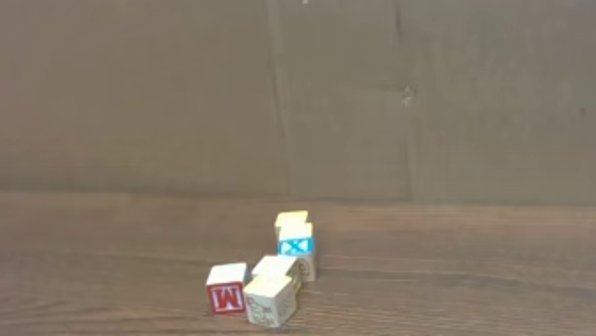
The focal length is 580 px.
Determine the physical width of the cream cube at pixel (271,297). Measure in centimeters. 3.7 cm
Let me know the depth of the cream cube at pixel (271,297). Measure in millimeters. 441 mm
